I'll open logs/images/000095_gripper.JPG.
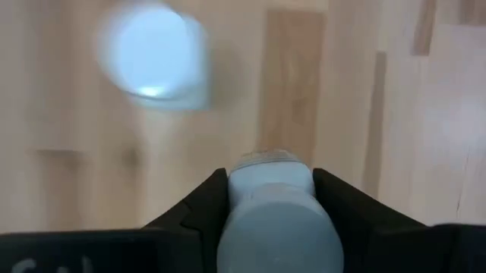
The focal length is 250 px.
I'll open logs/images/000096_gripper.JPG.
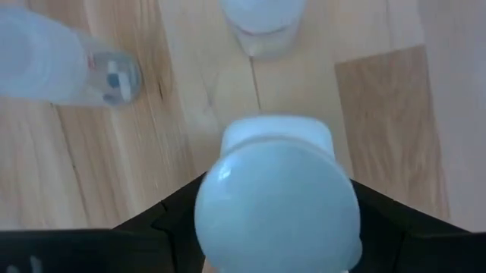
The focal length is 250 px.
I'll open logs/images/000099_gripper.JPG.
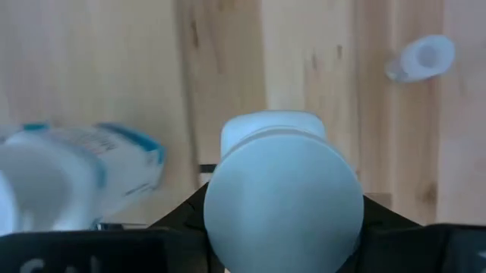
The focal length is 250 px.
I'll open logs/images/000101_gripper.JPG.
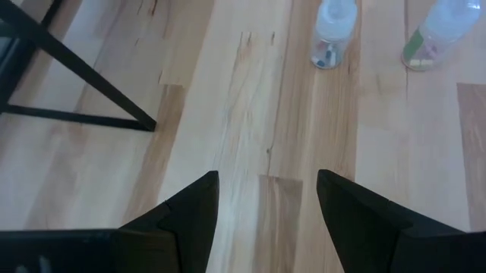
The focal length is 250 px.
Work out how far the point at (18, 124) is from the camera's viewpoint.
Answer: Around 0.29 m.
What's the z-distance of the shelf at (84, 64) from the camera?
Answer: Maybe 0.16 m.
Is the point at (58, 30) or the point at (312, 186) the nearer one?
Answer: The point at (312, 186), by the look of it.
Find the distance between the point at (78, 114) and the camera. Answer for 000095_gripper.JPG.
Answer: Its depth is about 0.18 m.
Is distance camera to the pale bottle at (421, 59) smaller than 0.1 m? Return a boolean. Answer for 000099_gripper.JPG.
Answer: False
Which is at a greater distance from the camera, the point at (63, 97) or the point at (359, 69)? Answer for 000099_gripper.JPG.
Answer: It would be the point at (359, 69).
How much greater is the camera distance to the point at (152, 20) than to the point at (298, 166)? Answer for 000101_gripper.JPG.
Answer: Approximately 0.09 m.
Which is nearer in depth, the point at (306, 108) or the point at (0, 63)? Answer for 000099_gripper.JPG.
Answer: It looks like the point at (0, 63) is nearer.
